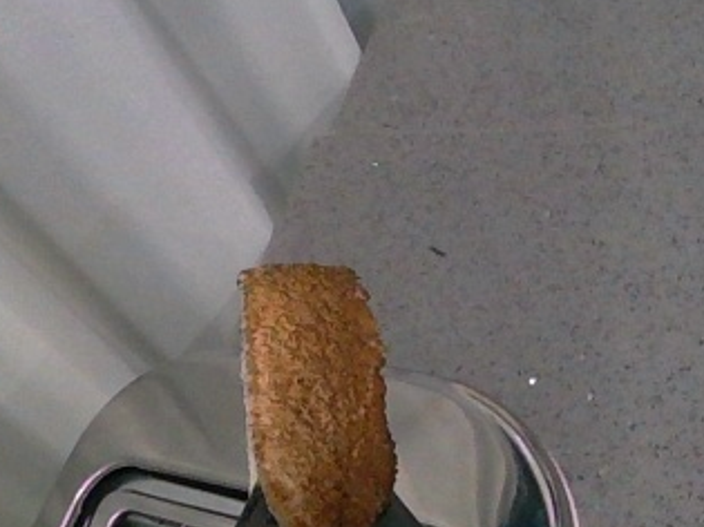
Give the depth of the surface at <50, 45> relative to the camera. [millimeters] Digits only.
Answer:
396
Estimate the camera's range to the bread at pixel <316, 391>. [millimeters] Digits only.
Answer:
92
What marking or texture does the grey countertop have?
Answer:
Small dark and light speckles
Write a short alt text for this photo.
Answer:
A gripper holds a browned piece of bread above a shiny metal appliance on a grey counter.
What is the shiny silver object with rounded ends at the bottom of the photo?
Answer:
Looks like a toaster
